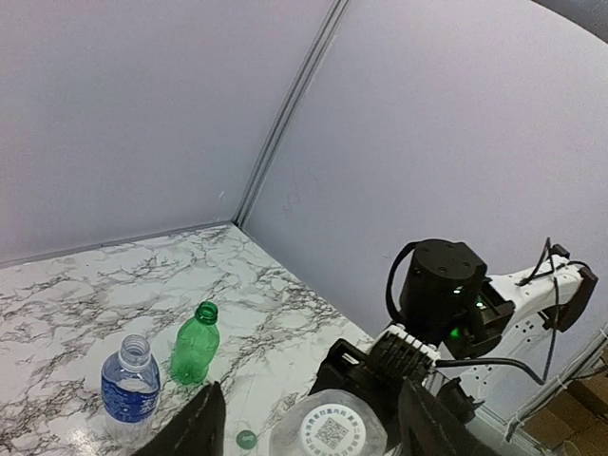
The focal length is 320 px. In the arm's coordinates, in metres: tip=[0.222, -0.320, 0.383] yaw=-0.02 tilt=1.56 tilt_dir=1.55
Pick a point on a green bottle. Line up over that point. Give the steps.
Green bottle: at (196, 344)
Spot straight below the gripper: below the image
Gap right in the image ≈ -0.046 m
Gap up in the image ≈ 0.236 m
Image right, in the arm's axes = (cos(yaw), sin(yaw)) = (cos(-0.02), sin(-0.02)) = (1.000, -0.020)
Image up, in the arm's axes = (-sin(yaw), cos(yaw)) = (0.020, 1.000)
Move = gap right × image right + gap up × image up = -0.046 × (1.000, -0.020) + 0.236 × (0.020, 1.000) = (-0.041, 0.237) m
Target = tip + move = (0.222, -0.320) + (-0.041, 0.237) = (0.181, -0.083) m
Distance to move = √((-0.041)² + 0.237²) = 0.241 m
Lined up already (within 0.02 m)? 0.241 ≥ 0.02, so no
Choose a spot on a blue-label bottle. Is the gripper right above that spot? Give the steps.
Blue-label bottle: at (131, 386)
Spot straight below the gripper: below the image
Gap right in the image ≈ -0.088 m
Gap up in the image ≈ 0.100 m
Image right, in the arm's axes = (cos(yaw), sin(yaw)) = (cos(-0.02), sin(-0.02)) = (1.000, -0.020)
Image up, in the arm's axes = (-sin(yaw), cos(yaw)) = (0.020, 1.000)
Move = gap right × image right + gap up × image up = -0.088 × (1.000, -0.020) + 0.100 × (0.020, 1.000) = (-0.086, 0.102) m
Target = tip + move = (0.222, -0.320) + (-0.086, 0.102) = (0.136, -0.218) m
Distance to move = √((-0.086)² + 0.102²) = 0.133 m
Lined up (within 0.02 m)? 0.133 ≥ 0.02, so no
